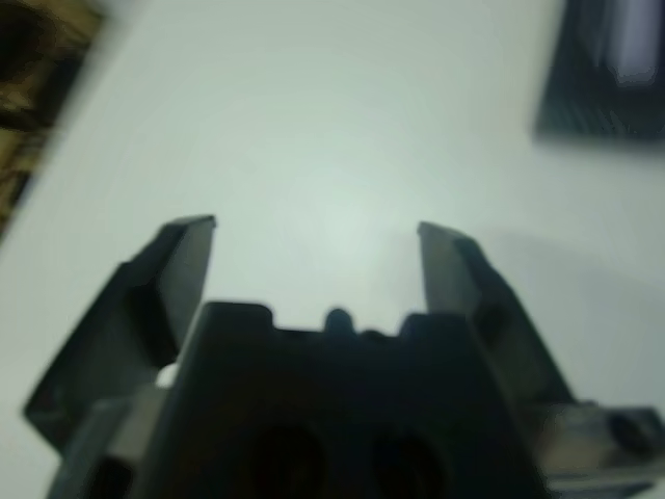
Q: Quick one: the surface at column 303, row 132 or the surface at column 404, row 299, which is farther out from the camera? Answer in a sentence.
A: Comparing the surface at column 404, row 299 with the surface at column 303, row 132, the object at greater depth is the surface at column 303, row 132.
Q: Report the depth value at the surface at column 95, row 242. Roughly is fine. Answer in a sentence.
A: Along the camera's viewing axis, the surface at column 95, row 242 is 12 inches out.
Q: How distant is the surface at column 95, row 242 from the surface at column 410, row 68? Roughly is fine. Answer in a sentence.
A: The Euclidean distance from the surface at column 410, row 68 to the surface at column 95, row 242 measures 13 inches.
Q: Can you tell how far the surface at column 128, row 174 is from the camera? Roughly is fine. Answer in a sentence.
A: The surface at column 128, row 174 appears at a camera distance of 13 inches.
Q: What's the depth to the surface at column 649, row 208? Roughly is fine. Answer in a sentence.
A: The range from the camera to the surface at column 649, row 208 is 5 inches.
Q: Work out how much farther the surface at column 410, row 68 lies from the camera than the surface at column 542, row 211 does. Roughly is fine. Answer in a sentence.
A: Relative to the camera, the surface at column 410, row 68 is deeper than the surface at column 542, row 211 by 2 inches.
